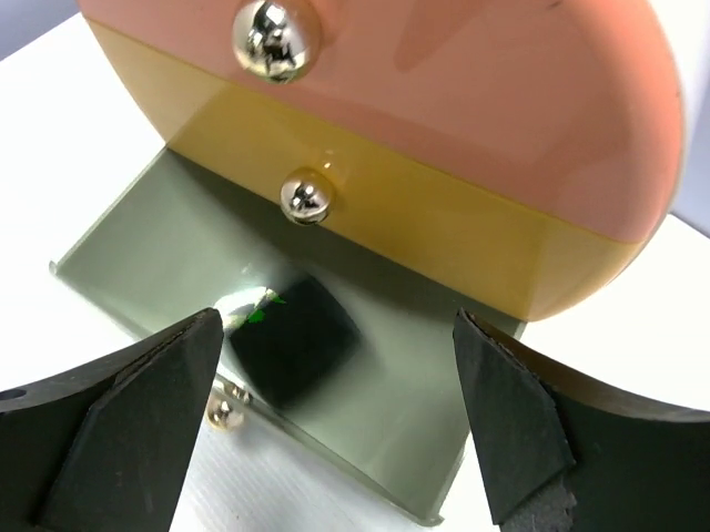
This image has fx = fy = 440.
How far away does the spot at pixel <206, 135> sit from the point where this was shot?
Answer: 19.7 cm
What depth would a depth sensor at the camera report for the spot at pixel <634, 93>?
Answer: 8.7 cm
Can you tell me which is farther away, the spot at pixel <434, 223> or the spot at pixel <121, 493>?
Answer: The spot at pixel <434, 223>
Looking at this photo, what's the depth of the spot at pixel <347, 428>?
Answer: 26.9 cm
